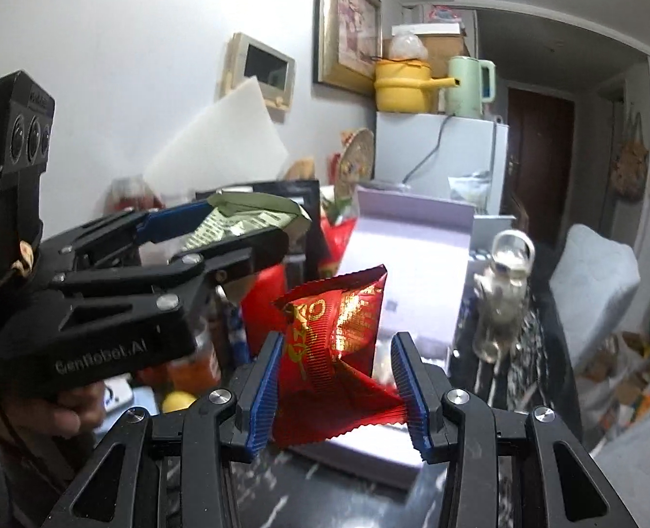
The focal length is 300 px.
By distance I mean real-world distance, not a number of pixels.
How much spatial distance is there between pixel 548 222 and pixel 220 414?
4141 millimetres

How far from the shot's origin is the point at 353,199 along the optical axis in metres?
0.742

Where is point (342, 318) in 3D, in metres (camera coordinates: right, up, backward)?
(0.006, -0.019, -0.102)

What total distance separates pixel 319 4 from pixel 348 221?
73.0 cm

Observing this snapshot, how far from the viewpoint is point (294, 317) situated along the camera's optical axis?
0.356 feet

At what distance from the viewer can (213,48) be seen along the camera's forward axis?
0.474 m

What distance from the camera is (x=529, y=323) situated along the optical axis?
0.554m

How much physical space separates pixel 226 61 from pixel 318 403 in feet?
2.205

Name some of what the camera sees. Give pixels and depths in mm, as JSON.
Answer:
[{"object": "creased red foil packet", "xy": [341, 356], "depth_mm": 94}, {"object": "dark table", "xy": [346, 511], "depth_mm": 245}]

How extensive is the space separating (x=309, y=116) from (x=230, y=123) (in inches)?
13.61

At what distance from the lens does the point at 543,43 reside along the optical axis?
51.30 inches

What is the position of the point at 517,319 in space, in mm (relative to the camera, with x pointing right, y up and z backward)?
(319, -94, -418)

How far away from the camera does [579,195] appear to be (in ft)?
8.049

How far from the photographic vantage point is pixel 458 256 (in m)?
0.482

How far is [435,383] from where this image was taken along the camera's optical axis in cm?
8.4

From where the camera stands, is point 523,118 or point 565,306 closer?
point 565,306

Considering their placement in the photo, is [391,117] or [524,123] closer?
[391,117]

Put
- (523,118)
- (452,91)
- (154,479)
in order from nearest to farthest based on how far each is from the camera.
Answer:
(154,479) < (452,91) < (523,118)
